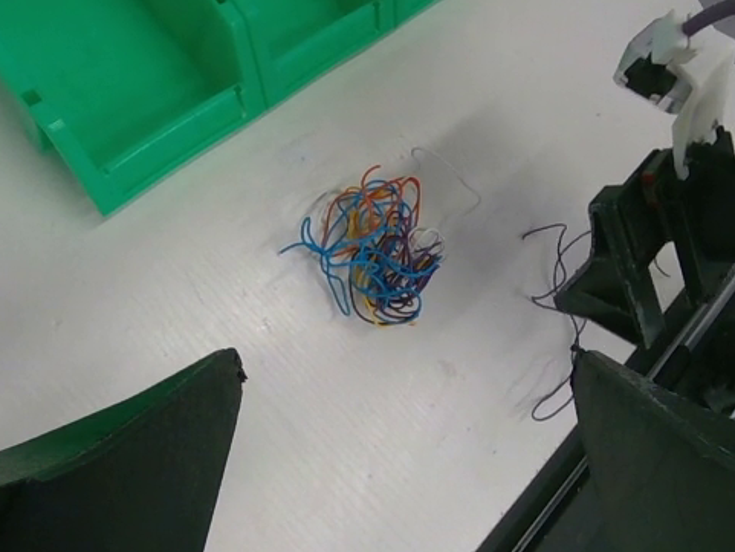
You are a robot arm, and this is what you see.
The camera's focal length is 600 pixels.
Measured from the camera, the point at 688,311 is 22.0 inches away.
In camera coordinates, the point at 231,546 has a depth of 14.6 inches.
Along the camera's viewing axis, the point at 607,156 is 21.3 inches out.
The point at 116,20 sits 15.3 inches from the camera.
